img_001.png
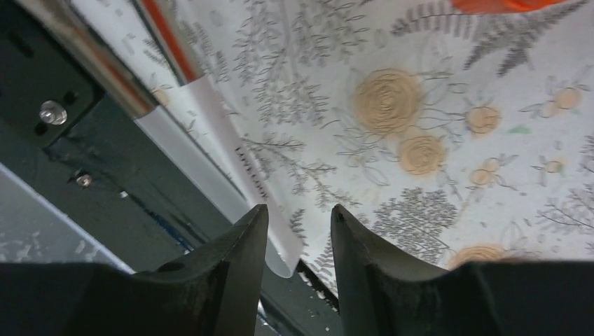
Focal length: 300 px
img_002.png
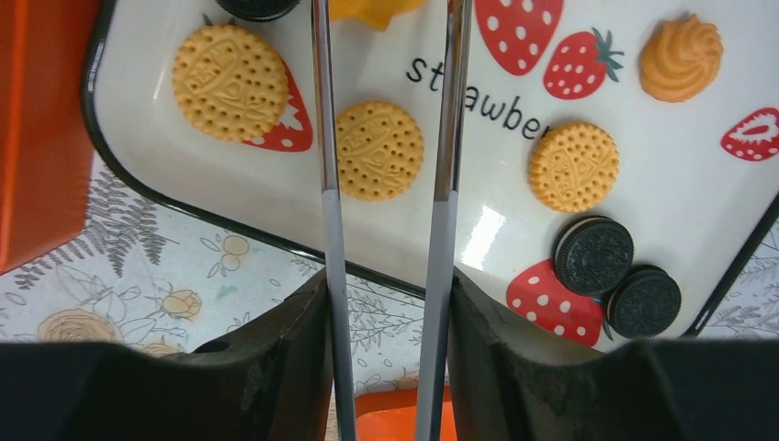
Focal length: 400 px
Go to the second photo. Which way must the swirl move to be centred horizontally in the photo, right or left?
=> left
